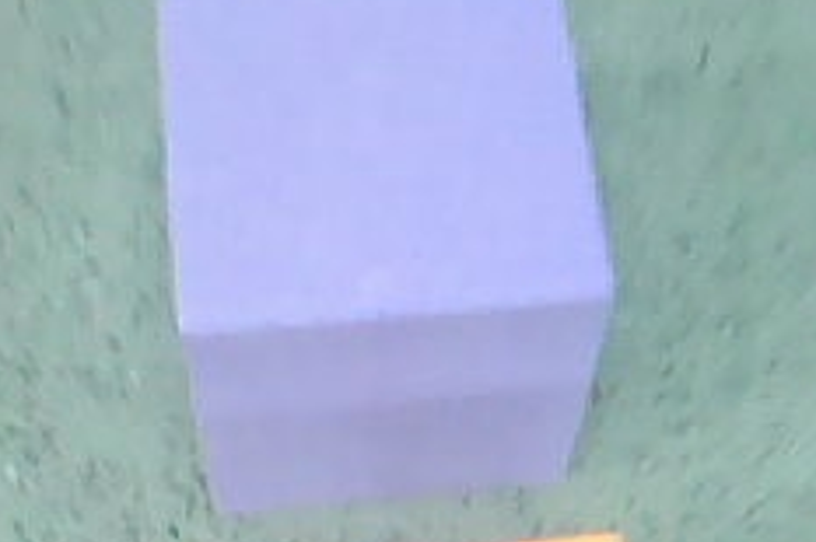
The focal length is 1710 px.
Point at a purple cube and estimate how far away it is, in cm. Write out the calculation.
Pixel: (393, 288)
Edge pixels: (171, 249), (597, 212)
Apparent span = sqrt((597 - 171)^2 + (249 - 212)^2) = 428 px
True span: about 5.9 cm
Depth = focal length * true span / apparent span = 1710 * 5.9 / 428 = 23.6 cm
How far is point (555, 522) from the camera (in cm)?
28.6
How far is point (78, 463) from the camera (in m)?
0.289
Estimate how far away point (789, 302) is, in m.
0.305
